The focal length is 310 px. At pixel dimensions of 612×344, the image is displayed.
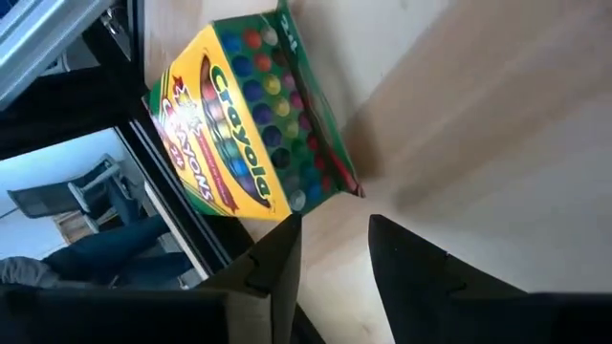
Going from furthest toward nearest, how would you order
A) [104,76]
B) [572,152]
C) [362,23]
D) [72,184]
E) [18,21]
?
[72,184]
[104,76]
[18,21]
[362,23]
[572,152]

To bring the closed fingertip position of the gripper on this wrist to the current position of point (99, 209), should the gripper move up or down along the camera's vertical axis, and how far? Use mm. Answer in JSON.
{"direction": "down", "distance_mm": 281}

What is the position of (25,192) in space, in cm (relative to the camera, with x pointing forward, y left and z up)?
(237.0, 216.2, -14.1)

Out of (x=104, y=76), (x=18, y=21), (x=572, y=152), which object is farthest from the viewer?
(x=104, y=76)

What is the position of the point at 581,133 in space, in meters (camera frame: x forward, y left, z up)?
(0.065, -0.058, 0.009)

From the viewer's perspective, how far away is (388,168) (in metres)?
0.104

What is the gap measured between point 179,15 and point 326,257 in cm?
14.3

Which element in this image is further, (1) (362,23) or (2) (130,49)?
(2) (130,49)

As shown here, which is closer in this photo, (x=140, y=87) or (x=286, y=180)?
(x=286, y=180)

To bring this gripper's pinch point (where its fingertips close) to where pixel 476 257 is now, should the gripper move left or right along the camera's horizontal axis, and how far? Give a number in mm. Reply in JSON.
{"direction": "right", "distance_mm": 42}

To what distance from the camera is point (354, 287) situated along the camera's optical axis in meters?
0.147

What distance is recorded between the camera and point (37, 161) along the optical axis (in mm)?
2577

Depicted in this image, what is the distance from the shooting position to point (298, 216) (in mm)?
103

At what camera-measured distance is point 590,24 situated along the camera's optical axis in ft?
0.190

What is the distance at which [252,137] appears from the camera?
0.344 feet

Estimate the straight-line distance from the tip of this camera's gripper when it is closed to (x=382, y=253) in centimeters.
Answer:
2.3

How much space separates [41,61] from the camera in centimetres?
17.2

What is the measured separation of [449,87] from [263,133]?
0.057 meters

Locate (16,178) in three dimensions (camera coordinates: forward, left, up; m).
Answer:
(2.449, 2.301, -0.031)

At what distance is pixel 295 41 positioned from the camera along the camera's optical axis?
0.345 ft

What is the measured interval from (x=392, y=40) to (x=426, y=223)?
0.058 m

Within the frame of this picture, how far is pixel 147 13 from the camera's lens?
0.595 ft

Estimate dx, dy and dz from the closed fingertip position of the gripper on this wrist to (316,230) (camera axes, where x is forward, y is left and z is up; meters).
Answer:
(0.041, 0.006, -0.009)

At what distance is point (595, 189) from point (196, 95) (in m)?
0.123

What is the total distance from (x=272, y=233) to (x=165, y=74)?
9.0cm

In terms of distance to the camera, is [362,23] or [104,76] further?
[104,76]

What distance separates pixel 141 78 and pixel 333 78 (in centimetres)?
18.2
